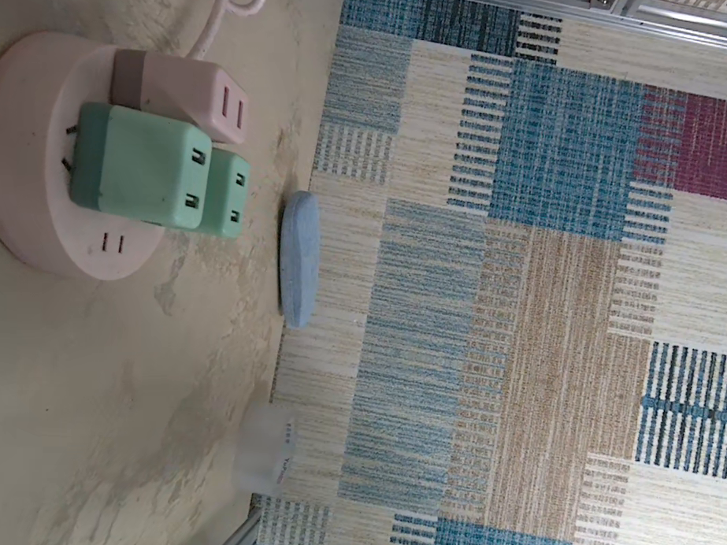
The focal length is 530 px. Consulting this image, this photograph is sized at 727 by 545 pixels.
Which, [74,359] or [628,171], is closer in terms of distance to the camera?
[74,359]

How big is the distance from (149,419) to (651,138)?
2.281 feet

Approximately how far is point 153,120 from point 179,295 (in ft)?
0.65

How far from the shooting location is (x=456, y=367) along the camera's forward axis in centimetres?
71.7

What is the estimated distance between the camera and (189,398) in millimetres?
458

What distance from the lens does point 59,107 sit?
0.759ft

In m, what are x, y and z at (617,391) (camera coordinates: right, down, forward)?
(0.353, 0.154, 0.680)

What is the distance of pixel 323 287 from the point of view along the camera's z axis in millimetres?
755

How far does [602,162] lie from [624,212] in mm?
72

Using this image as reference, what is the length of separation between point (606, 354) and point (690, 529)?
0.839 feet

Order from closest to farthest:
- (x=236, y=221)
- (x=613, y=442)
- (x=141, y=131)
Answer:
(x=141, y=131)
(x=236, y=221)
(x=613, y=442)

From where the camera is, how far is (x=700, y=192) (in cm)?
69.2

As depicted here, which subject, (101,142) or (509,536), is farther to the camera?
(509,536)

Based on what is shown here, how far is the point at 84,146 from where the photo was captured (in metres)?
0.24

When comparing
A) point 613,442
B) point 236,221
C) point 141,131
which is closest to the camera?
point 141,131

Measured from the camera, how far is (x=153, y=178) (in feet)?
0.78

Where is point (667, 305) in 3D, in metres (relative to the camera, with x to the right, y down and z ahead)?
(0.424, 0.042, 0.682)

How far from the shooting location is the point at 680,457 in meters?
0.66

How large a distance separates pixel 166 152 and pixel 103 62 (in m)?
0.05

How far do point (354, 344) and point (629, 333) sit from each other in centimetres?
38.5

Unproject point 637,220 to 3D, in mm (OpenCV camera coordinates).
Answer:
(385, -67, 701)

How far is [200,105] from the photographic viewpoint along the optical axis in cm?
25.1
